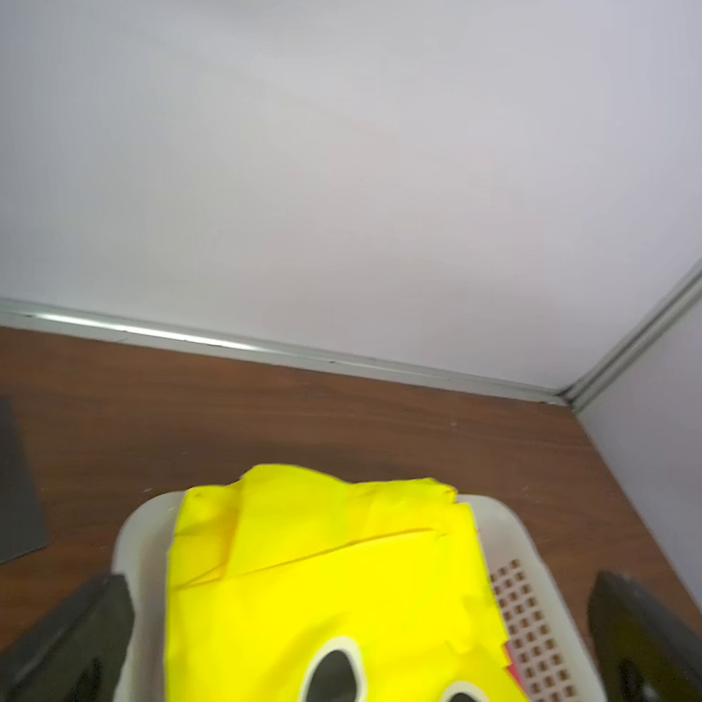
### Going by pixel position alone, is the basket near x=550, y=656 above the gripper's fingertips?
No.

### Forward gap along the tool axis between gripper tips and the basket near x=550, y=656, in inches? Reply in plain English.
Looks like 6.3 inches.

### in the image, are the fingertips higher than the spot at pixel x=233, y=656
Yes.

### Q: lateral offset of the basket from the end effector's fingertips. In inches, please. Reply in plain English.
6.2 inches to the right, approximately.

